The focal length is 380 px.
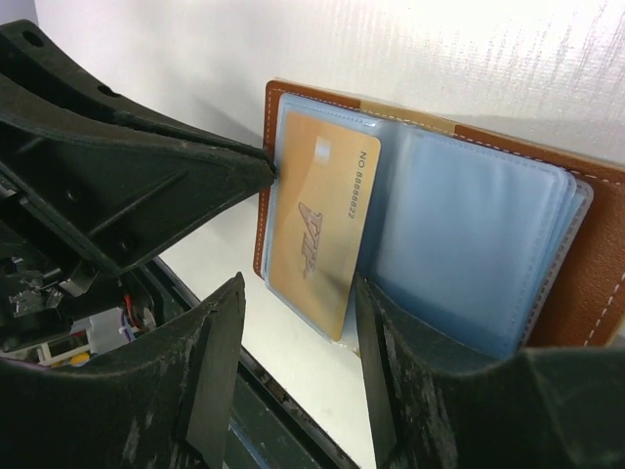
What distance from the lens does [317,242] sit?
0.515ft

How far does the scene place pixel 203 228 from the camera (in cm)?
27.2

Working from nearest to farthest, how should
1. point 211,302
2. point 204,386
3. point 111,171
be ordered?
point 204,386
point 211,302
point 111,171

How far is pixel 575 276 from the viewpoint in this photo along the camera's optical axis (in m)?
0.096

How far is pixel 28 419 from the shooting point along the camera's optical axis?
0.135 feet

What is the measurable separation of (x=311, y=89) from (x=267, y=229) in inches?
2.70

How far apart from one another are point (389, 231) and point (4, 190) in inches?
5.70

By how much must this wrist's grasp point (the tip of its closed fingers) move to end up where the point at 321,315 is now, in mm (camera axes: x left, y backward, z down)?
(-9, -15, 14)

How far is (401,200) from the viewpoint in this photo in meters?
0.122

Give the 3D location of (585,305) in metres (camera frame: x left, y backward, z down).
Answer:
(-0.068, -0.095, 0.017)

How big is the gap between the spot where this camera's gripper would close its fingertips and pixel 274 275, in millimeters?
42

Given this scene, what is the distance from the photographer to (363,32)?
0.446ft

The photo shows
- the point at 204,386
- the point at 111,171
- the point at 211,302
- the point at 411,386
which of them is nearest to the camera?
the point at 411,386

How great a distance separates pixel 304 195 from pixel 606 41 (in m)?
0.105

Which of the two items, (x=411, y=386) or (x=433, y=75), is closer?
(x=411, y=386)

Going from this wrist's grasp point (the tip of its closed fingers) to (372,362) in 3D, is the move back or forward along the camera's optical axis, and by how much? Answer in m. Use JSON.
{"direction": "back", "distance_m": 0.045}

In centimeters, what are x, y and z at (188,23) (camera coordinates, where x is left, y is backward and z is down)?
(7.3, -22.0, -12.3)

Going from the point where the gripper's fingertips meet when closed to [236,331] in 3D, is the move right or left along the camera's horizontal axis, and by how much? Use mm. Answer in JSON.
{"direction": "left", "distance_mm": 20}

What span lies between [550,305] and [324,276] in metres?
0.081

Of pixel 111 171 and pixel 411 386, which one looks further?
pixel 111 171

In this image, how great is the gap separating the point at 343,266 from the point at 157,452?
92mm

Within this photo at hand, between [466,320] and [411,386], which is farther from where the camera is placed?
[466,320]

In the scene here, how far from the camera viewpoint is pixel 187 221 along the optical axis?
17.2cm

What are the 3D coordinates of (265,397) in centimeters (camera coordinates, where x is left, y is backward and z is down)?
(3.6, -27.7, 11.6)

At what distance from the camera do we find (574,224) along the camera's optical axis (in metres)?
0.090

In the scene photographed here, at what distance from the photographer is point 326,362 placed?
20.2cm

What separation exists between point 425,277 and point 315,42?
0.103m
